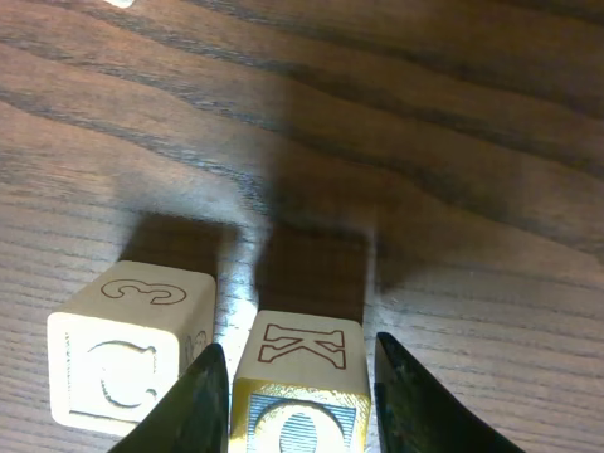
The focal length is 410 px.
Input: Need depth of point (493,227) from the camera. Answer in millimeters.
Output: approx. 104mm
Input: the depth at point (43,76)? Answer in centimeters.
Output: approx. 10.1cm
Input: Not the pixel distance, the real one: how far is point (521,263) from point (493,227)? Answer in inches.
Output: approx. 0.5in
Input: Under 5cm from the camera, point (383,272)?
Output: no
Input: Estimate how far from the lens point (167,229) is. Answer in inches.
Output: approx. 4.3in
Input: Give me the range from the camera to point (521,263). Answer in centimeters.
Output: approx. 10.6cm
